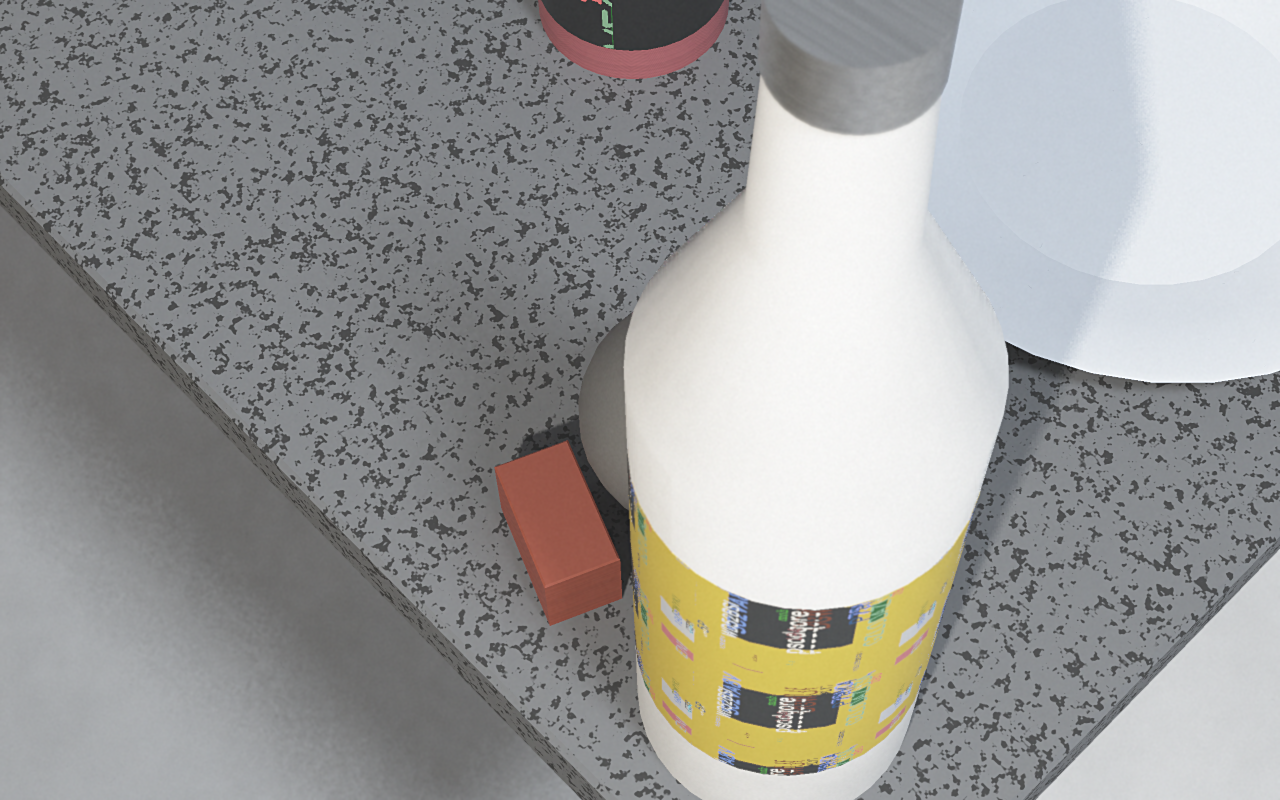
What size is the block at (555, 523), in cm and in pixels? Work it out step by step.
Real size: about 4.7 cm
Endpoints: (528, 455), (591, 609)
Size in the image = sqrt((591 - 528)^2 + (609 - 455)^2) = 166 px
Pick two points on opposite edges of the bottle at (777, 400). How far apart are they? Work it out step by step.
Real size: about 7.4 cm
Endpoints: (625, 400), (1005, 400)
Size in the image = 1005 - 625 = 380 px
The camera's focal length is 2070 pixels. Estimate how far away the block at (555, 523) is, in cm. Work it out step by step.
Depth = focal length * real size / size in the image = 2070 * 4.7 / 166 = 58.6 cm
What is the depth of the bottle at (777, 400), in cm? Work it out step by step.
Depth = focal length * real size / size in the image = 2070 * 7.4 / 380 = 40.3 cm
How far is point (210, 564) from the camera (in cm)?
133.3
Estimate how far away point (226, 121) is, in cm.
66.7
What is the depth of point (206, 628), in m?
1.312
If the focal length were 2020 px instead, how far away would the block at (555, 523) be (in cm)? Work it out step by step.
Depth = focal length * real size / size in the image = 2020 * 4.7 / 166 = 57.2 cm
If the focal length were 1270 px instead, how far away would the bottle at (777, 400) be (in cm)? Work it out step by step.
Depth = focal length * real size / size in the image = 1270 * 7.4 / 380 = 24.7 cm
